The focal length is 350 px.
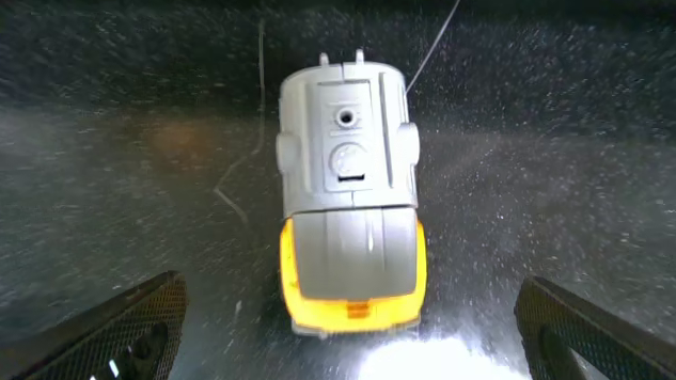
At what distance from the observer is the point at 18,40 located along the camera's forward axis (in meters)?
0.19

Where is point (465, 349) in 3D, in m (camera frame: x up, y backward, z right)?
(-0.077, -0.166, 0.061)

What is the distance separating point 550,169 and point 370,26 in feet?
0.42

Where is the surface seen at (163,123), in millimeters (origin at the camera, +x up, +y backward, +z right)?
(36, -185, -94)

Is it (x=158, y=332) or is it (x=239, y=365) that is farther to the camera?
(x=239, y=365)

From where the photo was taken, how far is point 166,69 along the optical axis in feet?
0.63

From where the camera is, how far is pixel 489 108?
0.19 metres

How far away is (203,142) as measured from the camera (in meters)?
0.18

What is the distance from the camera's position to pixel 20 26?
19.6 cm

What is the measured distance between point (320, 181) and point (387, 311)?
0.05m

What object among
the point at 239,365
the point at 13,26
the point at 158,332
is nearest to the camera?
the point at 158,332

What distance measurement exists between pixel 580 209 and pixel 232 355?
19.1cm

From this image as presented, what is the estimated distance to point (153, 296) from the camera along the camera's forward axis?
87 millimetres

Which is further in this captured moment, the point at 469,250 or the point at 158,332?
the point at 469,250

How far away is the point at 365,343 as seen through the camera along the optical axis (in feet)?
0.54

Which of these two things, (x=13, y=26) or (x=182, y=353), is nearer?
(x=182, y=353)

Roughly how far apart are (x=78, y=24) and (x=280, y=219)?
6.53 inches

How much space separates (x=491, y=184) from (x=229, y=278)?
0.14 meters

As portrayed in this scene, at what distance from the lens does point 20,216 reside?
0.17m

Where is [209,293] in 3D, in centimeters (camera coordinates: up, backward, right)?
(-5.1, -16.8, -6.3)

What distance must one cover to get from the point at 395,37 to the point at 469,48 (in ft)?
0.14

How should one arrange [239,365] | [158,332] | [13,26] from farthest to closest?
[13,26]
[239,365]
[158,332]

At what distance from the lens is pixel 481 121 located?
19.1cm
